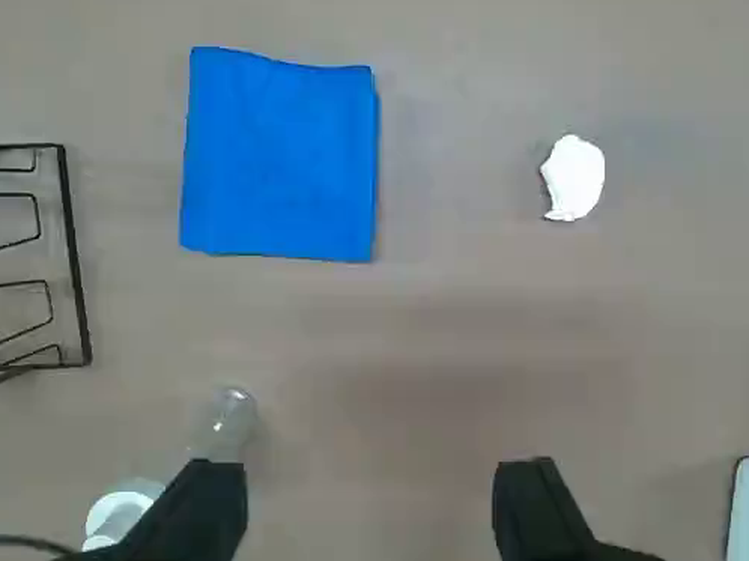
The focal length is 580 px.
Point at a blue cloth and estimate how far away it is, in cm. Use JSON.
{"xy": [280, 134], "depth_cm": 54.8}
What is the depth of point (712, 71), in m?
0.548
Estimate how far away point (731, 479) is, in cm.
61.9
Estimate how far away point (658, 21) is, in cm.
54.1
